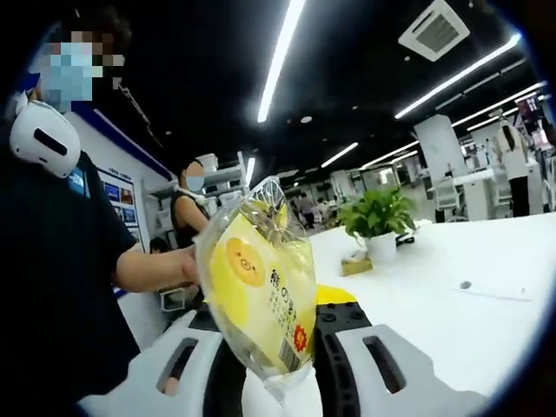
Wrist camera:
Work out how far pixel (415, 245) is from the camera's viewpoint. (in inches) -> The camera is 27.4 inches from pixel (415, 245).
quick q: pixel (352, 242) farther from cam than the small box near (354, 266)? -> yes
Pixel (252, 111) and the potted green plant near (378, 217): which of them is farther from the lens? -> Pixel (252, 111) is farther.
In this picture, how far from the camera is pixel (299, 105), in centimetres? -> That's 277.9 centimetres.
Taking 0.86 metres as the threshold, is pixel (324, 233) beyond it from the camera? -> yes
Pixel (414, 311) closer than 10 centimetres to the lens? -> no
